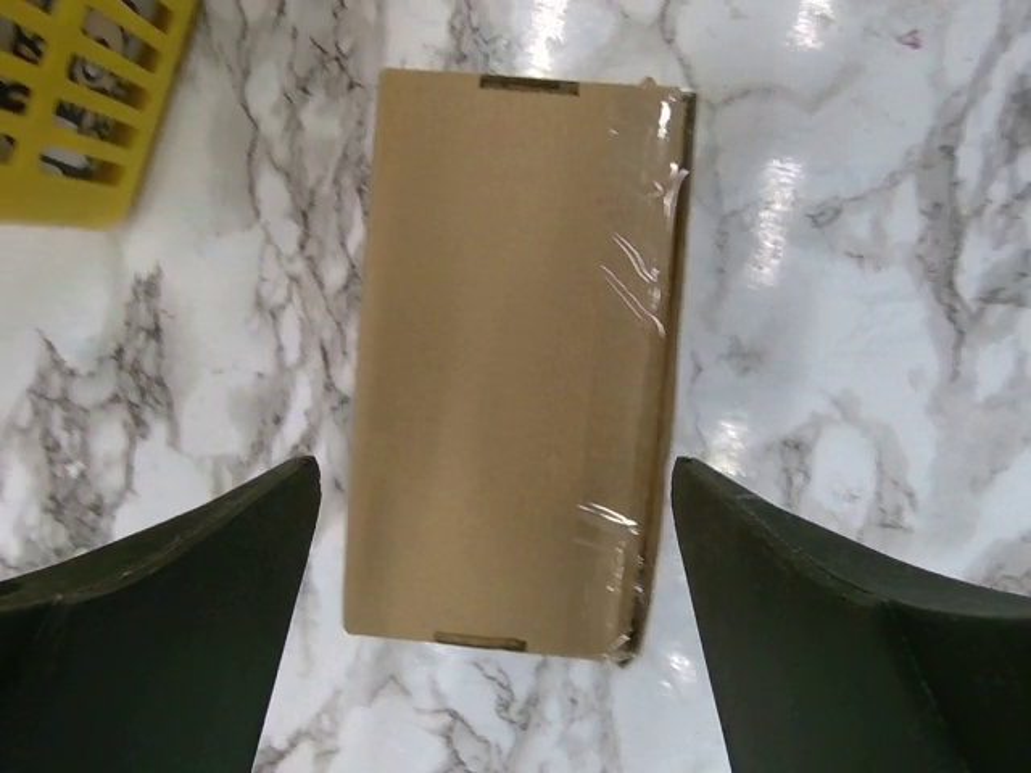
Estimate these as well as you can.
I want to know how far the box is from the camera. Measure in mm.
195

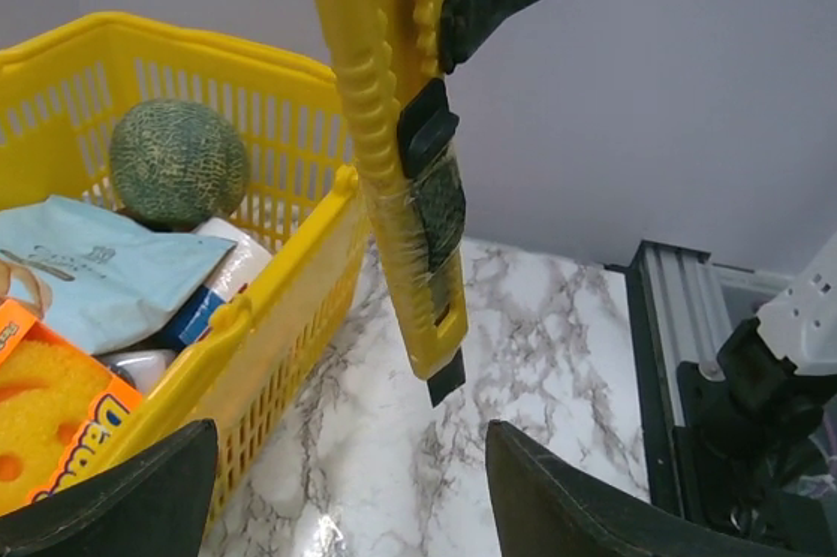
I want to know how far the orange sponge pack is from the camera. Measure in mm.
305

